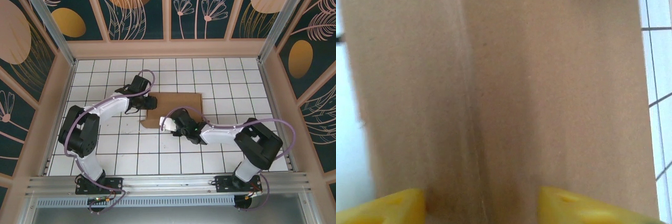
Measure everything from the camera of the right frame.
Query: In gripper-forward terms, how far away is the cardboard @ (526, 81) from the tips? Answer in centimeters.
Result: Close to 3.2 cm.
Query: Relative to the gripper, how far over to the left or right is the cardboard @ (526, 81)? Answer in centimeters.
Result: Best guess: 2.0 cm right.
